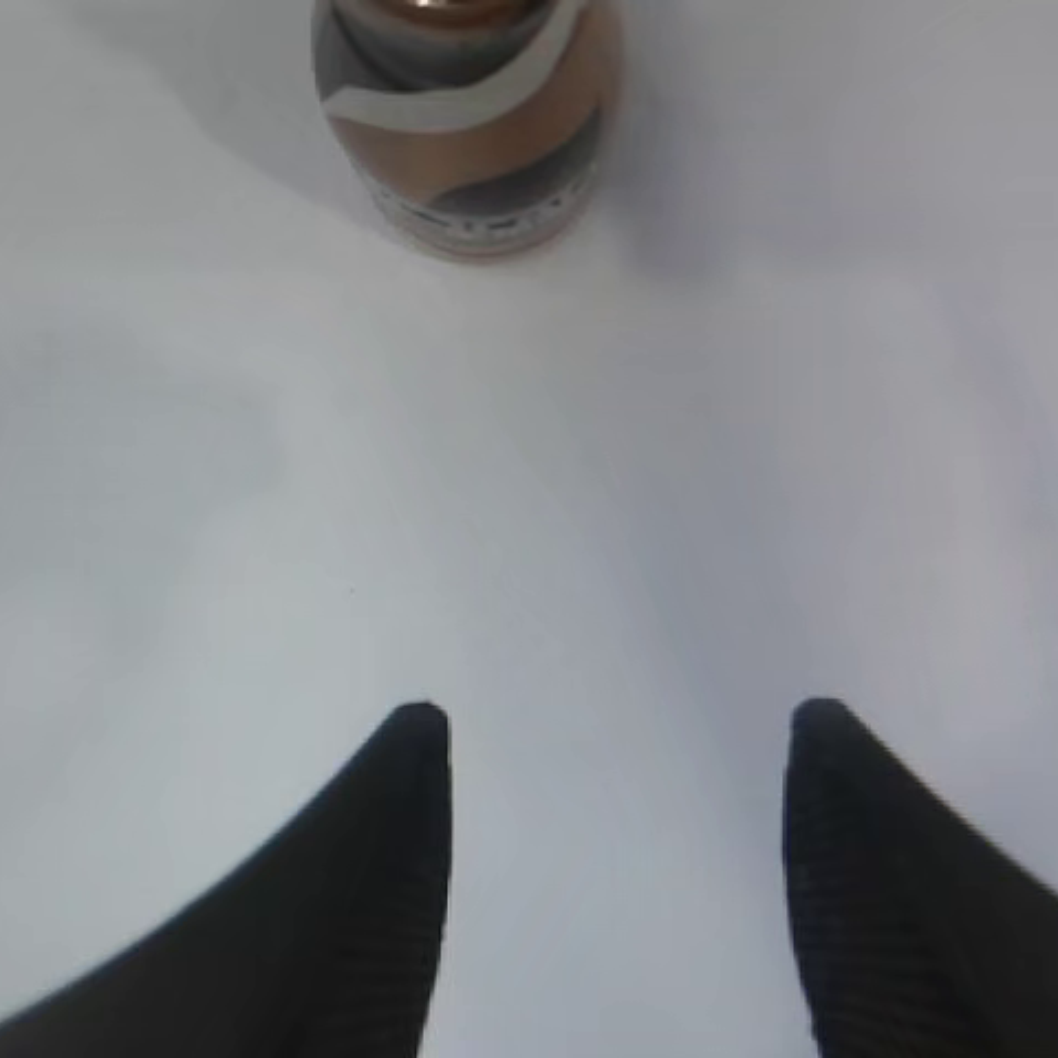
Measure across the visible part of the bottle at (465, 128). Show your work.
Actual span ≈ 5.1 cm
Edge pixels: (333, 128), (609, 128)
Apparent span = 609 − 333 = 276 px
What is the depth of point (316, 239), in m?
0.28
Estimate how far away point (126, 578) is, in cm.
27.9
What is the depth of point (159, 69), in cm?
27.4
